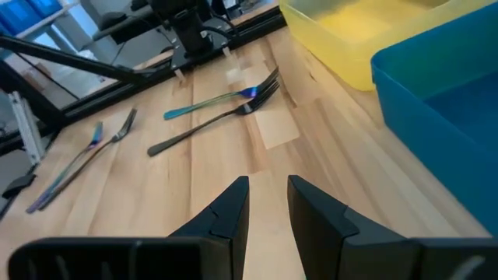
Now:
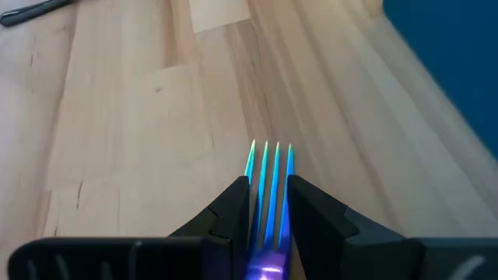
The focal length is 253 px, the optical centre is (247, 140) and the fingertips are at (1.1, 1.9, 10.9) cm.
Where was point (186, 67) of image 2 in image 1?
[264, 172]
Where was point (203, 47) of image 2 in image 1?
[273, 158]
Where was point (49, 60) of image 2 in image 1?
[179, 173]
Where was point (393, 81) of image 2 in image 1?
[396, 168]
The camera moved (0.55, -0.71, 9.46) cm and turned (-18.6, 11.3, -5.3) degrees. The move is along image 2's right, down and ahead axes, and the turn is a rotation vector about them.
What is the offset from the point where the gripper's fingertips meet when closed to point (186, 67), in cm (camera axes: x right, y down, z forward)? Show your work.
Match in image 1: (264, 172)
Lens distortion: small
With the camera's turn undone = (264, 172) rotated by (18.6, -11.3, 5.3) degrees = (214, 88)
Shift in x = 214 − 186 = 28 px
Pixels from centre = 214 − 247 = -33 px
Depth = (focal length × move right − pixels from centre × move ahead) ÷ shift = (253 × 0.55 − (-33) × 9.46) ÷ 28 = (139.15 − (-312.18)) ÷ 28 = 451.33 ÷ 28 = 16.1 cm
Right of the camera = (x − centre x) × depth ÷ focal length = (186 − 247) × 16.1 ÷ 253 = -3.9 cm
Down from the camera = (y − centre y) × depth ÷ focal length = (67 − 140) × 16.1 ÷ 253 = -4.6 cm
From the fingertips = (right, down, depth) − fingertips = (-3.9, -4.6, 16.1) − (1.1, 1.9, 10.9) = (-5.0, -6.5, 5.2) cm
Between the fingers? no
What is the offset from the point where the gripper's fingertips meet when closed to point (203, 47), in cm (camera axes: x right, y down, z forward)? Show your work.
Match in image 1: (273, 158)
Lens distortion: small
With the camera's turn undone = (273, 158) rotated by (18.6, -11.3, 5.3) degrees = (225, 74)
Shift in y = 74 − 47 = 27 px
Pixels from centre = 74 − 140 = -66 px
Depth = (focal length × move down − pixels from centre × move ahead) ÷ shift = (253 × (-0.71) − (-66) × 9.46) ÷ 27 = (-179.63 − (-624.36)) ÷ 27 = 444.73 ÷ 27 = 16.5 cm
Right of the camera = (x − centre x) × depth ÷ focal length = (203 − 247) × 16.5 ÷ 253 = -2.9 cm
Down from the camera = (y − centre y) × depth ÷ focal length = (47 − 140) × 16.5 ÷ 253 = -6.1 cm
From the fingertips = (right, down, depth) − fingertips = (-2.9, -6.1, 16.5) − (1.1, 1.9, 10.9) = (-4.0, -8.0, 5.6) cm
Between the fingers? no
